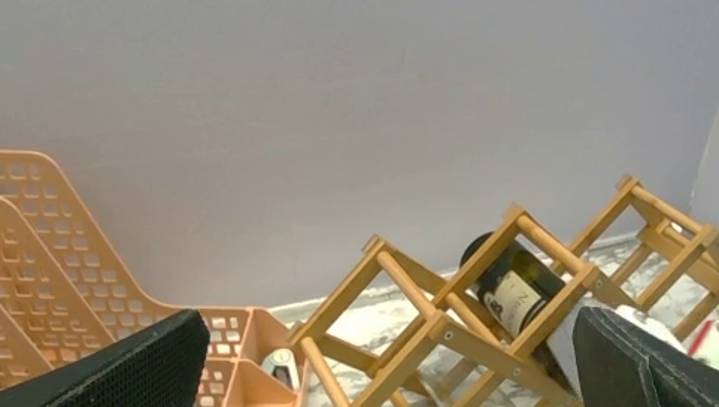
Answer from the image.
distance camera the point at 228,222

About 0.786 metres.

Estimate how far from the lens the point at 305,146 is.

0.768 metres.

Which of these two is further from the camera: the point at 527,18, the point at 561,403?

The point at 527,18, I'd say.

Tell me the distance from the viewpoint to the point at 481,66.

It's 0.790 metres away.

